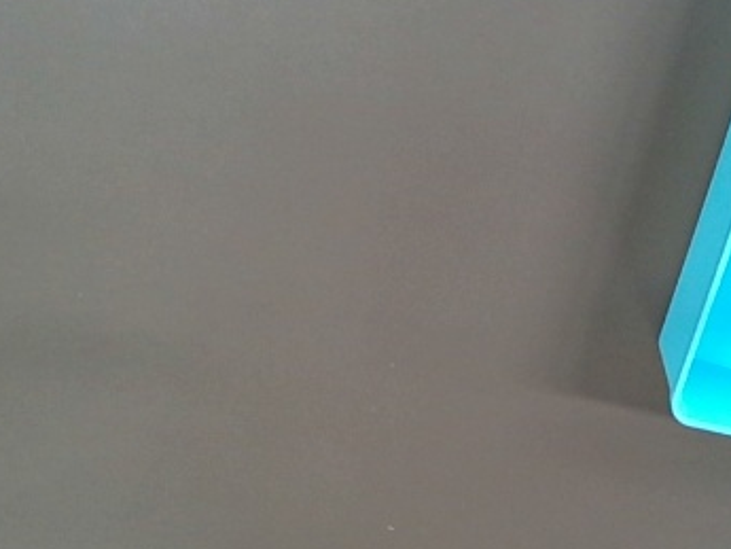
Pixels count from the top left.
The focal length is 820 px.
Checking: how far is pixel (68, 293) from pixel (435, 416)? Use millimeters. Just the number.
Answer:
266
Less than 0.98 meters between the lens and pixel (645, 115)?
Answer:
yep
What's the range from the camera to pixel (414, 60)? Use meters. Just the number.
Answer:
0.524
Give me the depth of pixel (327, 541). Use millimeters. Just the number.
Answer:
614
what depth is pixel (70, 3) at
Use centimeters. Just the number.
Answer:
54.9
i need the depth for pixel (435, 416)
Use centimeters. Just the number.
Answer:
57.8
